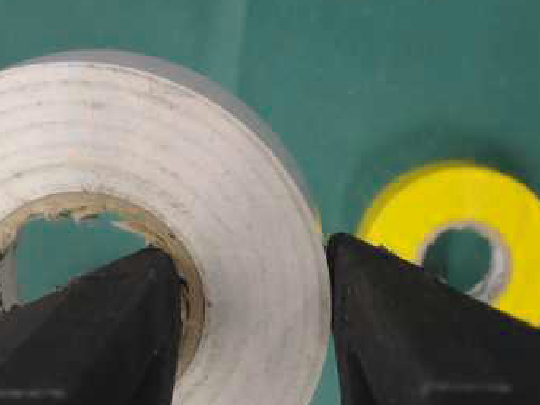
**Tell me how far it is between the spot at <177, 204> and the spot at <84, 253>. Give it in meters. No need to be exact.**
Somewhere around 0.24m.

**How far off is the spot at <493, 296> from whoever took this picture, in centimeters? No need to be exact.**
The depth is 37cm.

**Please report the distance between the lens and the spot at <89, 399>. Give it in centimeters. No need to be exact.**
About 10cm from the camera.

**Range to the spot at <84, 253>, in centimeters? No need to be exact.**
It's 38cm away.

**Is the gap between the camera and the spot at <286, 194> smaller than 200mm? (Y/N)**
Y

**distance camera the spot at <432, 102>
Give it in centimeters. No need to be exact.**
Around 37cm.

